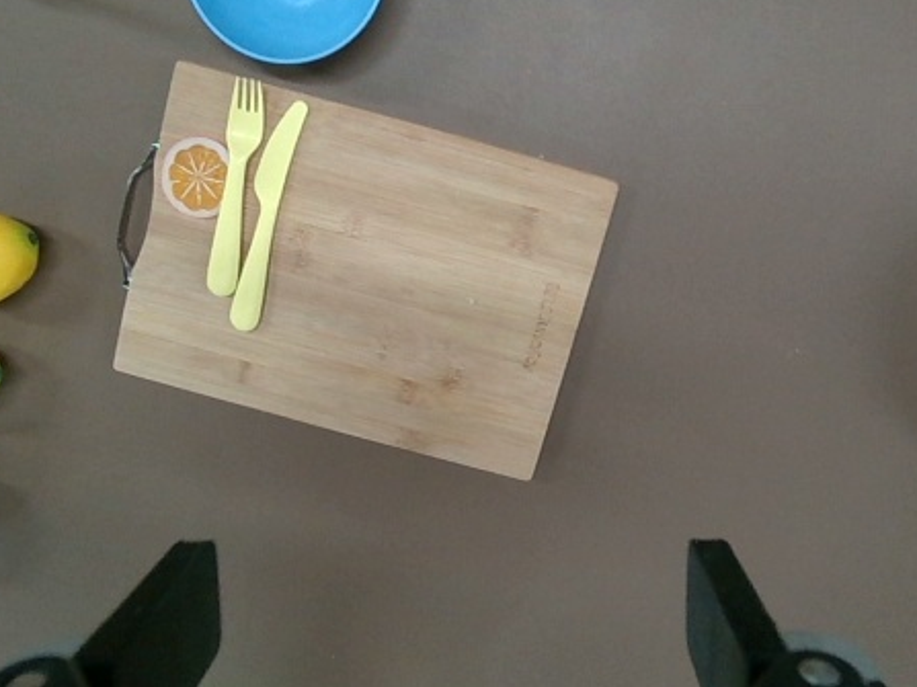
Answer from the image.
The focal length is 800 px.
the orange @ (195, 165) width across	4.5 cm
